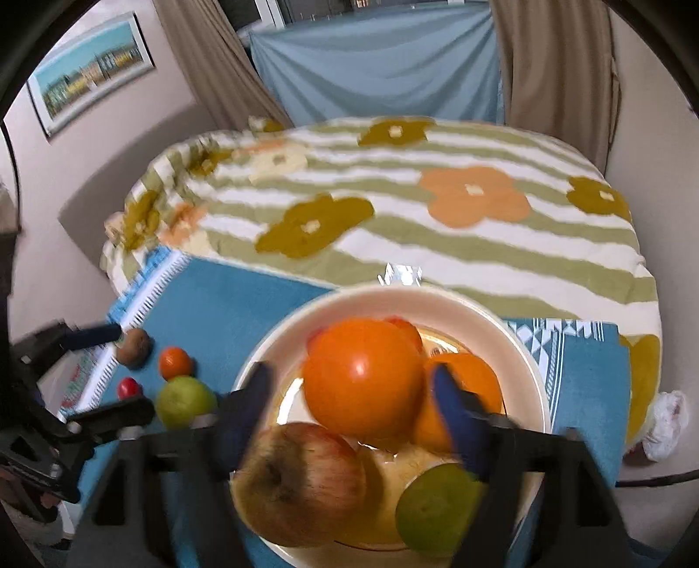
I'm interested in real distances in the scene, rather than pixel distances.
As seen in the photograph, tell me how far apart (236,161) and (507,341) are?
3.915 ft

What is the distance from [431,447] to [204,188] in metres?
1.157

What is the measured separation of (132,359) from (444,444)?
1.051 ft

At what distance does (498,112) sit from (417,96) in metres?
0.404

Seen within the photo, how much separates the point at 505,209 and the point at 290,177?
661 mm

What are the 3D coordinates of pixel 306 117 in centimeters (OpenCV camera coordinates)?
(-26.0, -106.8, 130.3)

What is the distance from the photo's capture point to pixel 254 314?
0.252m

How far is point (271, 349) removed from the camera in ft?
0.603

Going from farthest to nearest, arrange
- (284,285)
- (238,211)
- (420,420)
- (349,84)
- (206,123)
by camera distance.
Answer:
(206,123) → (349,84) → (238,211) → (284,285) → (420,420)

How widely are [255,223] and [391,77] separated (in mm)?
1018

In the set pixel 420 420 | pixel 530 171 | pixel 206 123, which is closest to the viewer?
pixel 420 420

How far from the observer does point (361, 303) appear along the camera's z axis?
19.4cm

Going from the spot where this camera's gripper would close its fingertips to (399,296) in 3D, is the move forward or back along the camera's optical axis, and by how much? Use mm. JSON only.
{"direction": "forward", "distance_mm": 57}

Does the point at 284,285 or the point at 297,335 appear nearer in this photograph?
the point at 297,335

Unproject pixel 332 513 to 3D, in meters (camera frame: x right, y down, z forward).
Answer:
(-0.008, 0.092, 0.088)

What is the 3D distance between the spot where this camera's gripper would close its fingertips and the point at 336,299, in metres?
0.075

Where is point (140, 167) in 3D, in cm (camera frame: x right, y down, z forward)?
(-107.2, -67.4, 92.5)

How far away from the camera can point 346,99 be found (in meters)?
1.145

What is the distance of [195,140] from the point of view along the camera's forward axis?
0.975 meters

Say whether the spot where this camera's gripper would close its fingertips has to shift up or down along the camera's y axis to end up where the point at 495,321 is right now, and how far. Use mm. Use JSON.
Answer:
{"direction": "up", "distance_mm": 22}

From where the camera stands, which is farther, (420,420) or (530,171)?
(530,171)

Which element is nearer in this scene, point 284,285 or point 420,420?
point 420,420

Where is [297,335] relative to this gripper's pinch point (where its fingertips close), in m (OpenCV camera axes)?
(-0.040, -0.010, 0.063)

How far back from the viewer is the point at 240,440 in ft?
0.234

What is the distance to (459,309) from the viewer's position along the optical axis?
0.169m

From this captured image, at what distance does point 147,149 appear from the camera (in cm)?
93.5

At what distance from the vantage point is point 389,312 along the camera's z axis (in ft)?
0.633
